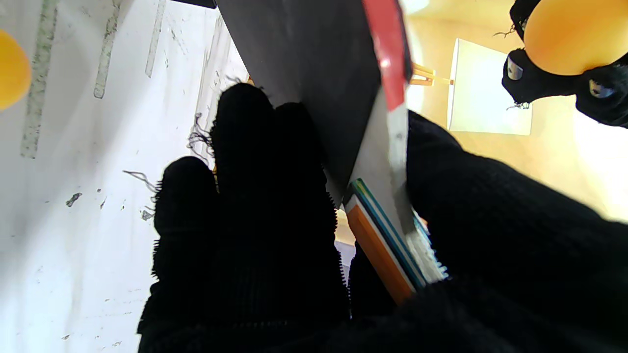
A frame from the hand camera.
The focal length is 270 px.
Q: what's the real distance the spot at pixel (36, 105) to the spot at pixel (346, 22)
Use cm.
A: Approximately 19.0 cm.
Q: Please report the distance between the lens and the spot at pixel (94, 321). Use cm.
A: Approximately 23.9 cm.
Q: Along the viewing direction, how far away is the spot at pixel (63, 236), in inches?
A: Approximately 7.4 in.
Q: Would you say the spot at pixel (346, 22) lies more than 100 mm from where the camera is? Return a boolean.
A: False
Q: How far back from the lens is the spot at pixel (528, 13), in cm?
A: Approximately 12.6 cm.
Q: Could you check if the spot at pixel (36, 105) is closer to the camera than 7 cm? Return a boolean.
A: False
